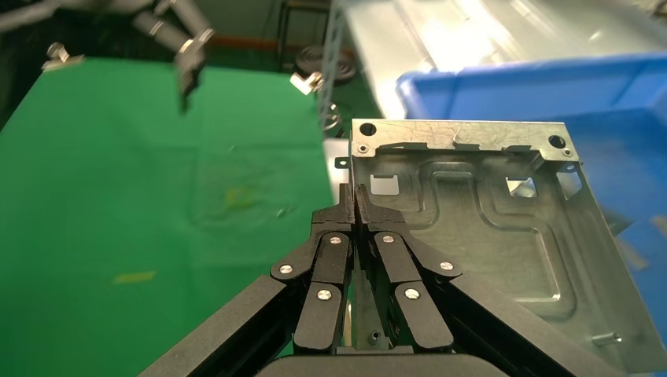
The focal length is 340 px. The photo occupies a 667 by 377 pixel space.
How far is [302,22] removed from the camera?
81.60 inches

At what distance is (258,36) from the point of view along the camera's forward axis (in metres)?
2.184
